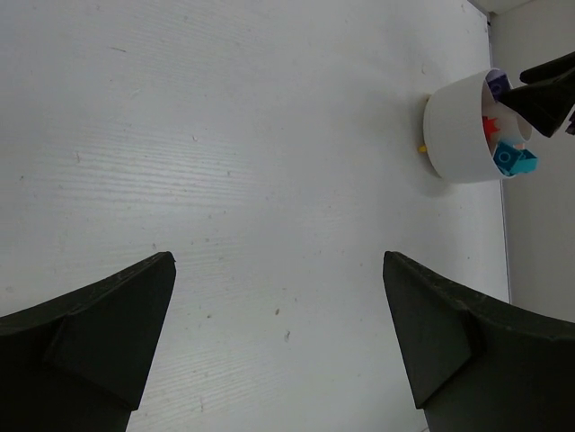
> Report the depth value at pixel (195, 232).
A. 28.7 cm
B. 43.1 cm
A
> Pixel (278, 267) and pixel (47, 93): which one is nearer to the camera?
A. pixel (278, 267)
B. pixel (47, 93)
B
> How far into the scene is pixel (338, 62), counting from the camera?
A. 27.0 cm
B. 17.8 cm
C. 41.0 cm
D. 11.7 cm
C
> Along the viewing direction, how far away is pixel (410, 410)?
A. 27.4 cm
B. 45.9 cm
B
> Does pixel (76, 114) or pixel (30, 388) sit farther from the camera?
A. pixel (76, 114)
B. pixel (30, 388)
A
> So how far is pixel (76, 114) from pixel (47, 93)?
2.0 cm.
